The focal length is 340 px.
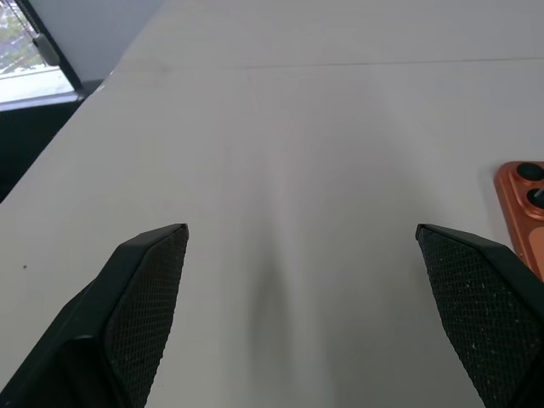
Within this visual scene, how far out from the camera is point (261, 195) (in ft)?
0.702

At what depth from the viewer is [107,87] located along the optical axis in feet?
1.151

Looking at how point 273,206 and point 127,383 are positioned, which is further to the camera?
point 273,206

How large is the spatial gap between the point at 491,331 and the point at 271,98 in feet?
0.832

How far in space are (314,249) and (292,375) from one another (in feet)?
0.211

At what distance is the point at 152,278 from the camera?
7.3 cm

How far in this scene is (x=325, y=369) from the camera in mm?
141

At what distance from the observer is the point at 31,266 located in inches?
8.15

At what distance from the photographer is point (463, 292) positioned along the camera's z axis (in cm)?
7.8

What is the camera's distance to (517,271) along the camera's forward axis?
2.59 inches

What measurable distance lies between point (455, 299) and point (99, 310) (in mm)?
79

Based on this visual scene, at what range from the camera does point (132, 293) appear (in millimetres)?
63

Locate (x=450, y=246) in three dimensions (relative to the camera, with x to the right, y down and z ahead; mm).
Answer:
(45, 10, 84)

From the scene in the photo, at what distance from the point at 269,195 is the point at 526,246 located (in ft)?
0.459

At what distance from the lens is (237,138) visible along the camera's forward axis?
256 millimetres

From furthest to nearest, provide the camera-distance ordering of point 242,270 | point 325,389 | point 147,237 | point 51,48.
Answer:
point 51,48 → point 242,270 → point 325,389 → point 147,237

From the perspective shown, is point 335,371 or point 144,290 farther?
point 335,371

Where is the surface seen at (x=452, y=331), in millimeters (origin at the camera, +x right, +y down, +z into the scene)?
(45, 31, 83)

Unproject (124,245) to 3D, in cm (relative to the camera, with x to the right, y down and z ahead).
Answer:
(-3.4, 0.9, 7.7)

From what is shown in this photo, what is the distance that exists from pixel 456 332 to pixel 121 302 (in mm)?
76

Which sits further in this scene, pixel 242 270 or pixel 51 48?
pixel 51 48

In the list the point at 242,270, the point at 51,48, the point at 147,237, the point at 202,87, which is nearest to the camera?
the point at 147,237
